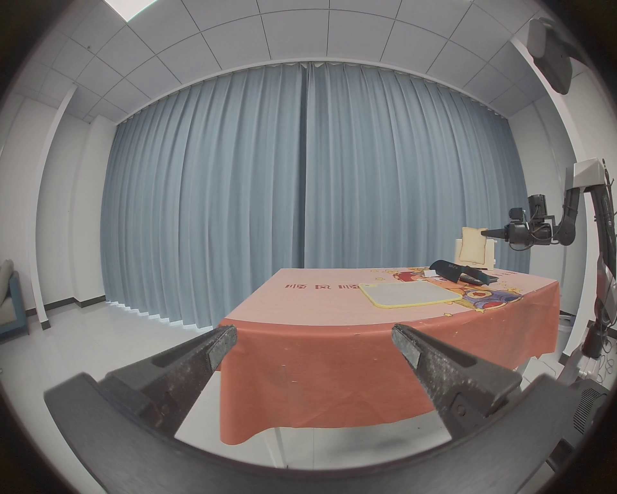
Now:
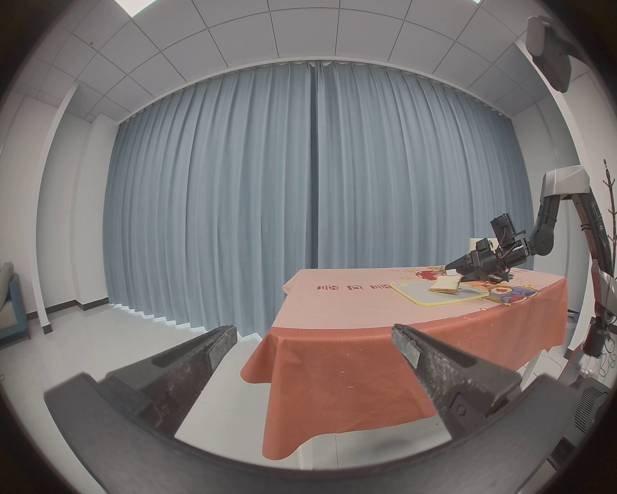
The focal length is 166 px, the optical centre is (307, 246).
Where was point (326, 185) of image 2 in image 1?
[314, 185]
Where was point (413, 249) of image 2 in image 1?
[402, 250]
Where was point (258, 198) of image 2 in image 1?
[247, 199]
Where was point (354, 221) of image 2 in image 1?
[341, 221]
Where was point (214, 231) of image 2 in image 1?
[205, 231]
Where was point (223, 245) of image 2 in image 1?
[214, 244]
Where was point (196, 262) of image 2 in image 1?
[188, 261]
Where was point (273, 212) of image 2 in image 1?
[261, 213]
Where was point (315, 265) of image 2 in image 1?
[302, 265]
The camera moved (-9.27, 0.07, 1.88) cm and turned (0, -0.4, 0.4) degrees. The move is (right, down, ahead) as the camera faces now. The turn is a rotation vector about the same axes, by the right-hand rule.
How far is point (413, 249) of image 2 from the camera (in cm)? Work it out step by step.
Same point in image 1: (402, 250)
Lens distortion: too large to triangulate
Estimated depth ~ 123.5 cm
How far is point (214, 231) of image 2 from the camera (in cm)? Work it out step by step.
Same point in image 1: (205, 231)
Lens distortion: too large to triangulate
Estimated depth ~ 132.1 cm
